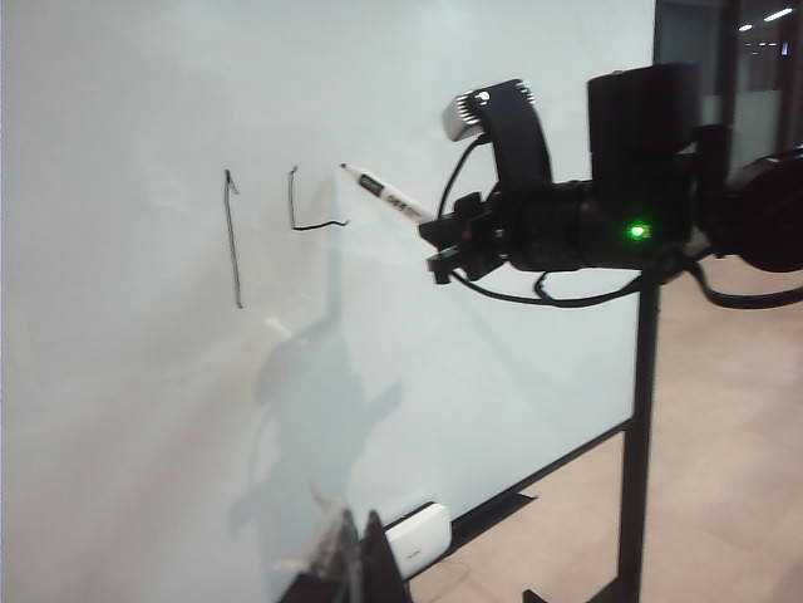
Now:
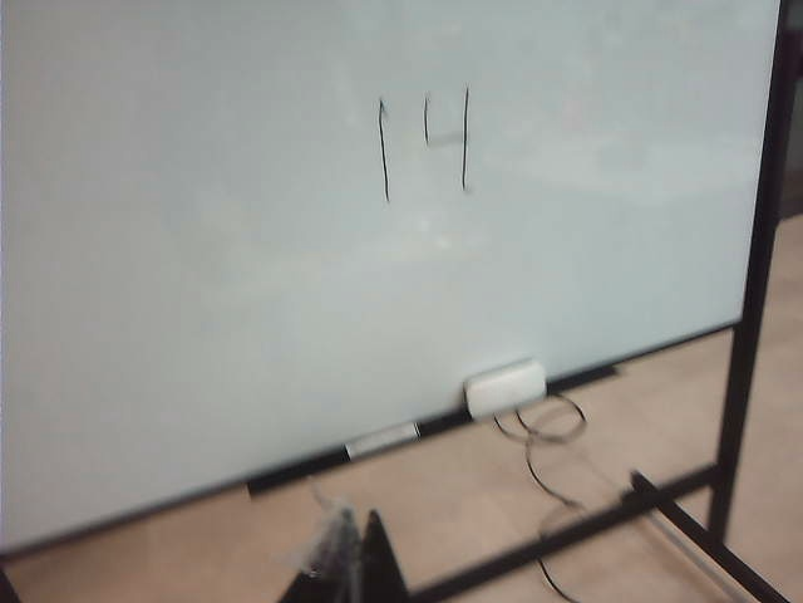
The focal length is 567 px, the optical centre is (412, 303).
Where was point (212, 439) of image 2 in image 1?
out of view
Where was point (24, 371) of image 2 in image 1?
out of view
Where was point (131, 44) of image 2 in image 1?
out of view
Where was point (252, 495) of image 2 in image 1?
out of view
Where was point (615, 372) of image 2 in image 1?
[519, 497]
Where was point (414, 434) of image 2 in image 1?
out of view
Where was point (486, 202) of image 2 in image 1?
[369, 304]
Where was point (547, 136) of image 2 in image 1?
hidden
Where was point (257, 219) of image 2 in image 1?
[21, 342]
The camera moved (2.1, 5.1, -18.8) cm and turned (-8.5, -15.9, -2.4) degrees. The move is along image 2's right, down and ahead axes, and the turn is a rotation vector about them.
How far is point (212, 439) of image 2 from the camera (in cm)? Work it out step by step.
Match in image 1: out of view, so can't triangulate
Depth ≈ 74.3 cm
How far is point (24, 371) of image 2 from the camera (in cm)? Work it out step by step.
Match in image 1: out of view, so can't triangulate
Depth ≈ 63.2 cm
